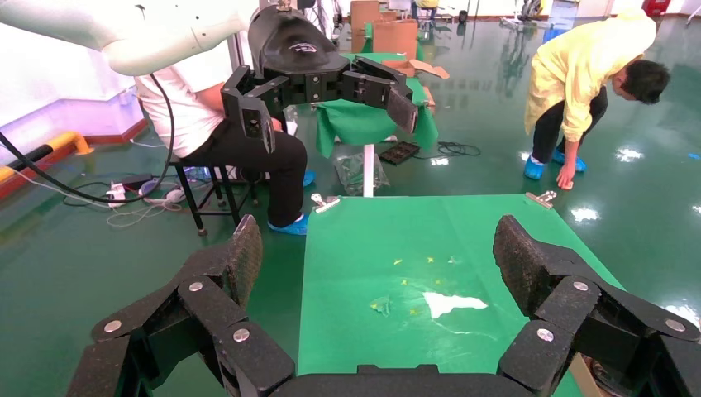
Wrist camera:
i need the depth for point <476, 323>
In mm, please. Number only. 623
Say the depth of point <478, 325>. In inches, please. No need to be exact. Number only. 24
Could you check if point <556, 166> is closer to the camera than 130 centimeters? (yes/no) No.
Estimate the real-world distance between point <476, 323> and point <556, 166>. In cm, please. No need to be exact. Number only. 229
